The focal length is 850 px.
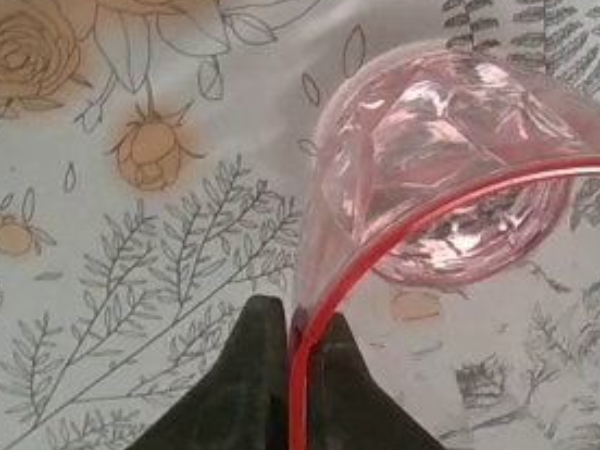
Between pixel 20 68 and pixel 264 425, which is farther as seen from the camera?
pixel 20 68

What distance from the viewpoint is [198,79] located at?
0.667ft

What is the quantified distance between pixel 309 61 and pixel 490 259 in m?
0.07

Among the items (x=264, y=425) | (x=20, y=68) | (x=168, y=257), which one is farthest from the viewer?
(x=168, y=257)

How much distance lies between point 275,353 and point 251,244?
113mm

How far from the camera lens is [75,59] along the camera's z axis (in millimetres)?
199

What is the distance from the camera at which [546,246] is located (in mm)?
232

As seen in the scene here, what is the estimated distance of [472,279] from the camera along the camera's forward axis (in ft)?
0.78

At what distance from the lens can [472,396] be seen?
25.7cm

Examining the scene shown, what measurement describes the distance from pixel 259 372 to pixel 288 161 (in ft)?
0.38

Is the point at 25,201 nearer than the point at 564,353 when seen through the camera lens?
Yes

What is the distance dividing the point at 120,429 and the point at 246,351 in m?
0.15

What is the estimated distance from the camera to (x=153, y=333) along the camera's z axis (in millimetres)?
240

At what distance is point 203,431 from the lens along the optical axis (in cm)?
8.8

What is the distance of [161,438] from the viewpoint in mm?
88

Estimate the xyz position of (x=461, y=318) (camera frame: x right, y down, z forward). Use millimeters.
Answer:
(46, 27, 243)

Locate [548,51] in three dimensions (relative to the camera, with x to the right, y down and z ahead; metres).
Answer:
(0.060, -0.042, 0.204)
